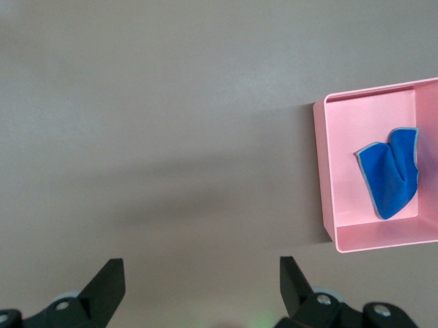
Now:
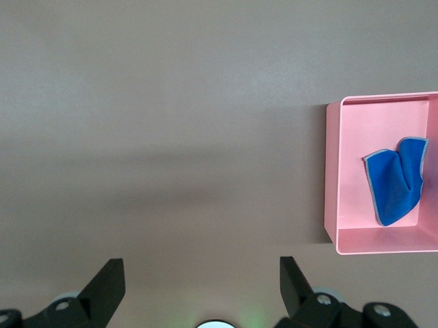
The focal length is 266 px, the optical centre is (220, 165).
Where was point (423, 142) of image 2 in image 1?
[414, 131]
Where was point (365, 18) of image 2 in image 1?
[341, 15]
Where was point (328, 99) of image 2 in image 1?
[313, 98]
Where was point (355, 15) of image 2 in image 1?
[331, 13]
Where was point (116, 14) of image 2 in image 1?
[97, 36]
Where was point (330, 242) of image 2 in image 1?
[331, 241]
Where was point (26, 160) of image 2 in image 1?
[22, 187]
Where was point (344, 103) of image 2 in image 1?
[328, 101]
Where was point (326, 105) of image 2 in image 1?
[312, 104]
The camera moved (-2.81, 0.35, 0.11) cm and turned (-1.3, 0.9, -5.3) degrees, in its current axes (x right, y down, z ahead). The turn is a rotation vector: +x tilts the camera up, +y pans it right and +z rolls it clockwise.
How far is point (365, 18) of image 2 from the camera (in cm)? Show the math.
Same point in image 1: (341, 15)
Lens distortion: small
Corrected for the turn = (341, 15) rotated by (1.3, -0.9, 5.3) degrees = (351, 20)
Parallax in x = 351 - 365 = -14 px
Pixels from centre = 351 - 220 = 131 px
Depth = (focal length * move right - pixels from centre * move ahead) / parallax = (266 * (-2.81) - 131 * 0.11) / (-14) = (-747.46 - 14.41) / (-14) = -761.87 / (-14) = 54.4 cm
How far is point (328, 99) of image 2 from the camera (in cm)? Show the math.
Same point in image 1: (313, 98)
Lens distortion: small
Corrected for the turn = (313, 98) rotated by (1.3, -0.9, 5.3) degrees = (315, 101)
Parallax in x = 315 - 328 = -13 px
Pixels from centre = 315 - 220 = 95 px
Depth = (focal length * move right - pixels from centre * move ahead) / parallax = (266 * (-2.81) - 95 * 0.11) / (-13) = (-747.46 - 10.45) / (-13) = -757.91 / (-13) = 58.3 cm
